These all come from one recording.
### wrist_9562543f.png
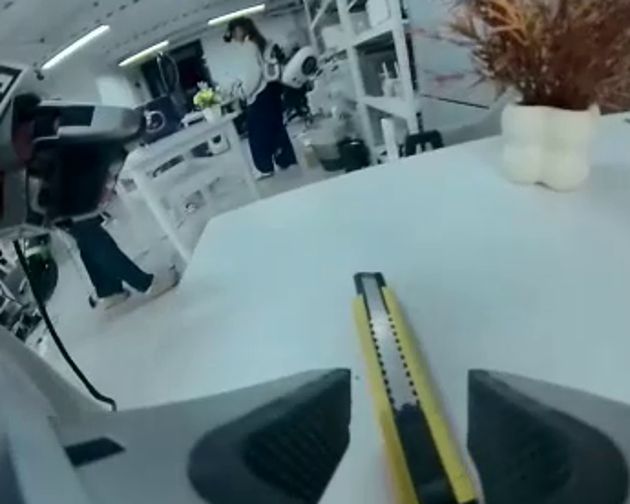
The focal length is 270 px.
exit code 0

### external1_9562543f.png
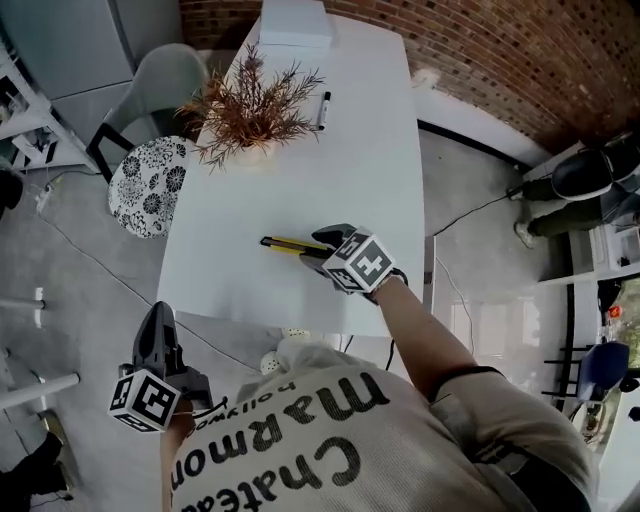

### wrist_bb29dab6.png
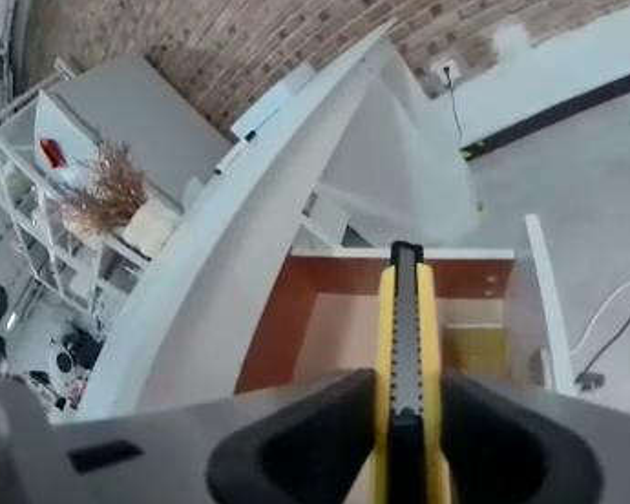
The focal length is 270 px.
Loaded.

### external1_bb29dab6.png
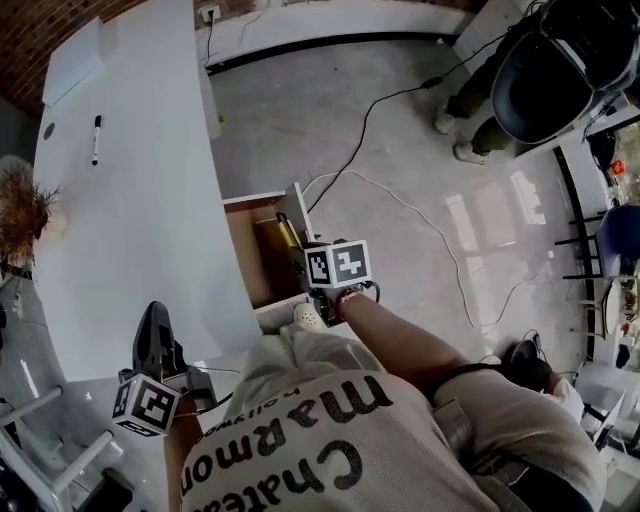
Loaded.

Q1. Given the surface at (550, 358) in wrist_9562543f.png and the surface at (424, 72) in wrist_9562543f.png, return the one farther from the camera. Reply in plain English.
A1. The surface at (424, 72) in wrist_9562543f.png.

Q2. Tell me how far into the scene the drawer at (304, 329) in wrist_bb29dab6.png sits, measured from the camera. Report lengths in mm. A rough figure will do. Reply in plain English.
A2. Depth: 389 mm.

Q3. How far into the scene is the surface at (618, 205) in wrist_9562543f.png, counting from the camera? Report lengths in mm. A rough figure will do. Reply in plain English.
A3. Estimated at 152 mm.

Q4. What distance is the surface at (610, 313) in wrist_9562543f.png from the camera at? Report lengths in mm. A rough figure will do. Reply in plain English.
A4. About 103 mm.

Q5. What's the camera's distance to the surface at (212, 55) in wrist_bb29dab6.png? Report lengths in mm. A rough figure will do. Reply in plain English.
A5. That's 1200 mm.

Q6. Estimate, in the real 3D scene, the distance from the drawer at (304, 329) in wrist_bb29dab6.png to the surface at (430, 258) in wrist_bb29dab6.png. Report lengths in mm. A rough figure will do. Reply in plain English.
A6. Just about 200 mm.

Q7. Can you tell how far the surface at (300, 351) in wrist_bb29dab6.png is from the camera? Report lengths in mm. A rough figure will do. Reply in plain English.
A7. 380 mm, roughly.

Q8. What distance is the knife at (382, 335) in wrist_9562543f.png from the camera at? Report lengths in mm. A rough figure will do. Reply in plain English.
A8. 147 mm.

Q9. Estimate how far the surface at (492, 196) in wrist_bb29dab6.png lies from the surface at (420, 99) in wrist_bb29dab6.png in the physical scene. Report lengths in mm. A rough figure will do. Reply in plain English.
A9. About 491 mm apart.

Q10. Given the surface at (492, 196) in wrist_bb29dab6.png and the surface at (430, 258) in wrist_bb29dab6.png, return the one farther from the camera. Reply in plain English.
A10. The surface at (492, 196) in wrist_bb29dab6.png, I'd say.

